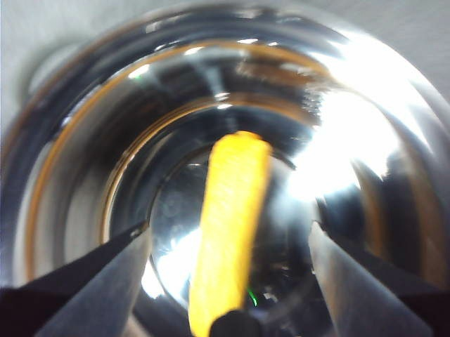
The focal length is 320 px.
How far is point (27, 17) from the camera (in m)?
0.322
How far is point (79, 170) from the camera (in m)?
0.199
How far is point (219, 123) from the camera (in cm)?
24.3
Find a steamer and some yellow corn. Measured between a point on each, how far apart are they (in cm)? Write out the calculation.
Steamer: at (84, 140), depth ≈ 19.5 cm
Yellow corn: at (231, 210), depth ≈ 19.6 cm
Gap across the image ≈ 10.0 cm
Depth gap = 19.6 − 19.5 = 0.1 cm
Distance = √(gap across the image² + depth gap²) = √(10.0² + 0.1²) = 10.0 cm
